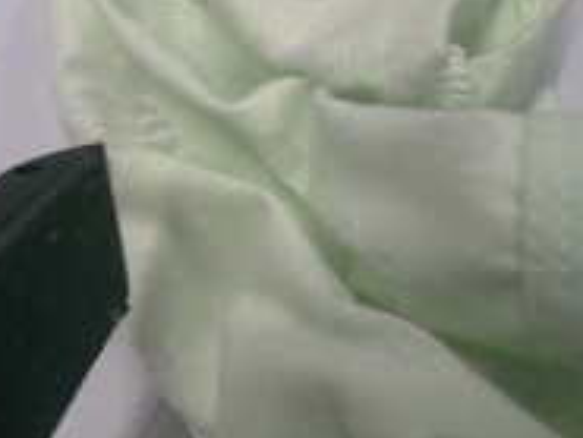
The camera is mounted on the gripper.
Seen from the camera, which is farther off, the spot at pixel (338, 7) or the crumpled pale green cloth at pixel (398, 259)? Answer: spot at pixel (338, 7)
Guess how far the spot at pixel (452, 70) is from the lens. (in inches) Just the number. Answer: 4.0
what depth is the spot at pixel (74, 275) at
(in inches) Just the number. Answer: 3.4
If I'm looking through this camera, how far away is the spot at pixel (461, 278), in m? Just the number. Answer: 0.082
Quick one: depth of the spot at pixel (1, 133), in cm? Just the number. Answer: 15.2
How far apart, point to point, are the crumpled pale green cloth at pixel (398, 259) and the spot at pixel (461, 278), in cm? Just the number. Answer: 1.0
